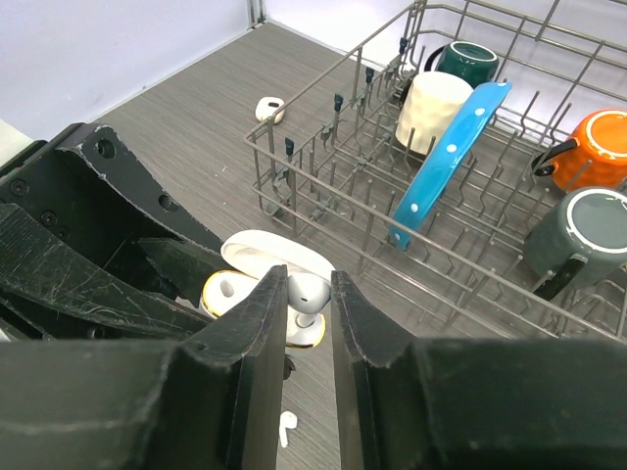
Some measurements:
The distance from the white earbud at (309, 291) to the spot at pixel (21, 95) is 66 centimeters.
Along the camera's viewing axis, the case at (227, 292) is 16 centimeters out.
The distance of the spot at pixel (527, 137) from the case at (227, 292) is about 63 centimeters.
